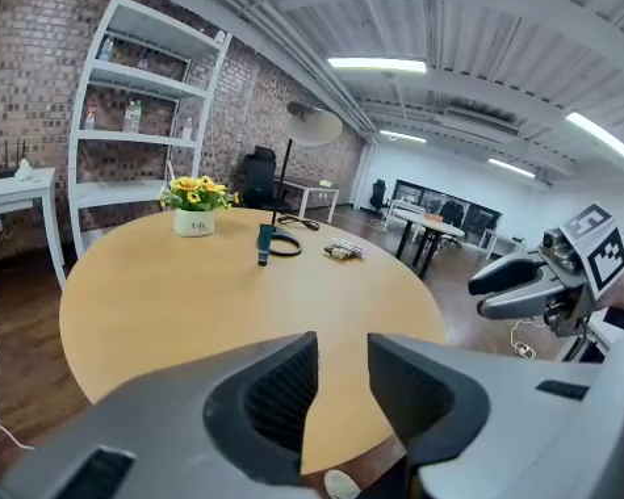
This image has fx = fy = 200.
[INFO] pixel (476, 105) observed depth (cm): 231.5
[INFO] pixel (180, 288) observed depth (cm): 38.2
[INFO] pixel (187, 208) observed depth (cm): 55.4
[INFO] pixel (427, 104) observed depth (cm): 310.1
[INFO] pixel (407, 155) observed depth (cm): 502.1
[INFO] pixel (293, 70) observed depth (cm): 247.6
